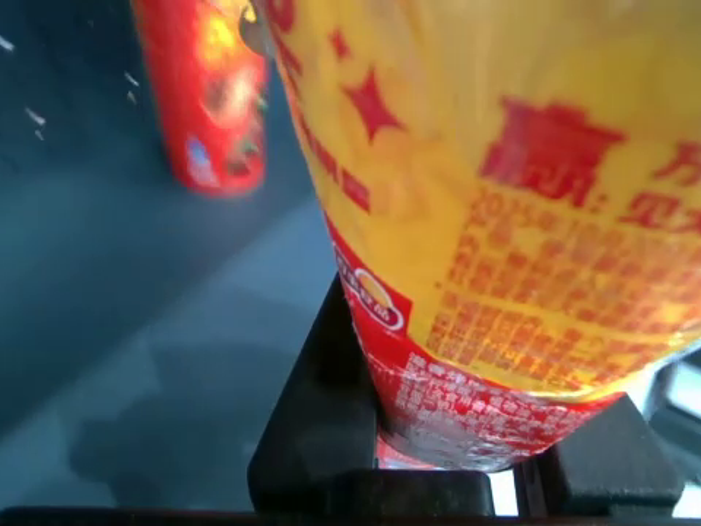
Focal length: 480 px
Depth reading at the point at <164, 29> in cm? Maybe 21.5 cm.
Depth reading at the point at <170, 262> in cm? Maybe 28.9 cm.
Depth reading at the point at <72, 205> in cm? Maybe 28.7 cm.
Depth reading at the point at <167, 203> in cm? Maybe 31.7 cm.
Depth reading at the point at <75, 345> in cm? Maybe 25.0 cm.
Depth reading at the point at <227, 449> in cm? Maybe 22.7 cm.
